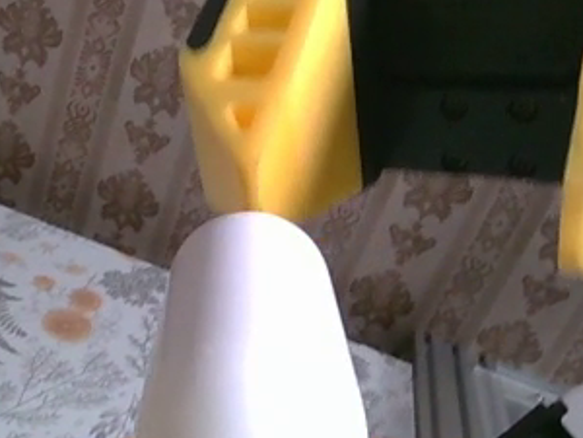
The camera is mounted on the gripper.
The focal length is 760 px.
> Could you work out the distance between the point at (170, 220) and the point at (39, 65), in inches? Return JSON.
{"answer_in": 8}
> Estimate the distance from the camera to the point at (558, 302). (in inches) Return JSON.
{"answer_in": 30}
> Estimate how far from the lens the point at (467, 427) is. (in inches) Return JSON.
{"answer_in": 27}
> Measure how much further back the point at (543, 211) is relative to the point at (92, 415). (in inches) Return JSON.
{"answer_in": 8}
> Would you say the point at (39, 65) is behind the point at (517, 32), depth-wise, from the camera's view? Return JSON.
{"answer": true}
> What depth would a depth sensor at the camera report for the point at (170, 220), in inches? Return JSON.
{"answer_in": 31}
